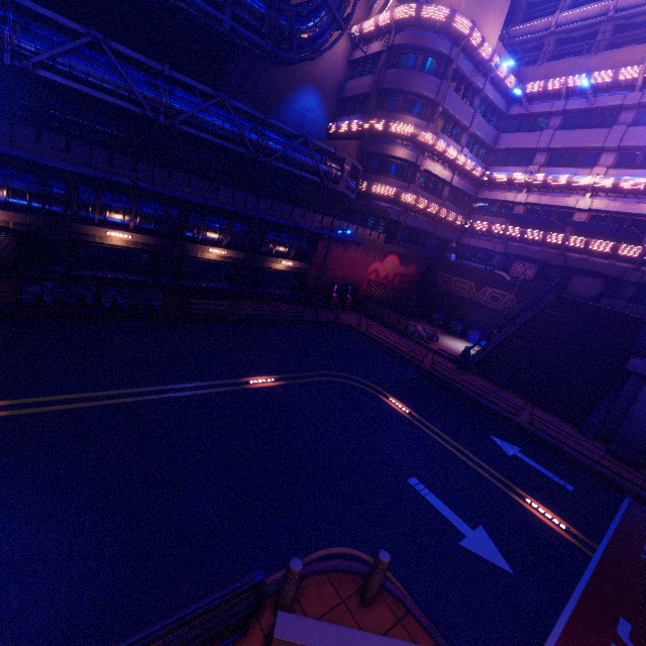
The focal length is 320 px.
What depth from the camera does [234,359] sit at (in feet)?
44.3

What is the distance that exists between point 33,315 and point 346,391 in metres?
12.7

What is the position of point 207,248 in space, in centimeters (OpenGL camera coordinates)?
(-689, 442, -1925)

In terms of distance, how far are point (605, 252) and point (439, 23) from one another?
70.2 feet

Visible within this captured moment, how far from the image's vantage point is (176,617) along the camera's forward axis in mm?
3725

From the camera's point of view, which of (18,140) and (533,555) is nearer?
(533,555)

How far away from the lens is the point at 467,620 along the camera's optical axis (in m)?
5.98

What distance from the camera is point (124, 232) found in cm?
1652

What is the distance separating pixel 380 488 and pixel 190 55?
135 feet

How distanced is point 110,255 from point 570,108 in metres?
36.8

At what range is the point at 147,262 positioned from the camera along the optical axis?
18.3 meters

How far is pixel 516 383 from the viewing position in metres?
18.3

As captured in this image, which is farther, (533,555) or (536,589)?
(533,555)

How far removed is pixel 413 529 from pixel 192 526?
16.2ft

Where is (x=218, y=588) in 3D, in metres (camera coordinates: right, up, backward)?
(-1.75, -4.46, -5.42)

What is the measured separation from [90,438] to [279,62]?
23.5 meters

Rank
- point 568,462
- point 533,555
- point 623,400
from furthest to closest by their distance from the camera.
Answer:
point 623,400 → point 568,462 → point 533,555

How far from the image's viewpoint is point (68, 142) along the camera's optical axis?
1421cm

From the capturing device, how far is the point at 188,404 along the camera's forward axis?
9.89m

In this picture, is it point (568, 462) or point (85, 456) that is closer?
point (85, 456)

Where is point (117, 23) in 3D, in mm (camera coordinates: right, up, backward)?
(-17737, 25842, -27891)

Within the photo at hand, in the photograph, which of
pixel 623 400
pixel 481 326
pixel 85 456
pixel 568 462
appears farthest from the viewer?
pixel 481 326

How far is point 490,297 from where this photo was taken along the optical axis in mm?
27750
